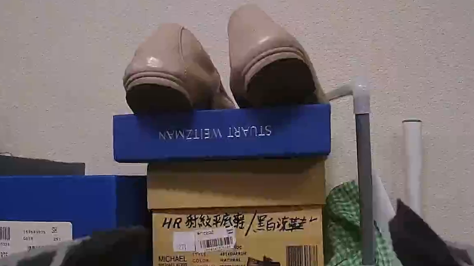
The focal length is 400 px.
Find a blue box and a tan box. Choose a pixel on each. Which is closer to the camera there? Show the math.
Blue box: pixel (254, 131), depth ≈ 29.3 cm
Tan box: pixel (232, 222), depth ≈ 32.4 cm
Comparison: 29.3 < 32.4
Answer: blue box
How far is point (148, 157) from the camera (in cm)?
30.4
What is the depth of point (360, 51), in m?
0.67
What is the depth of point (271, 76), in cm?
27.2
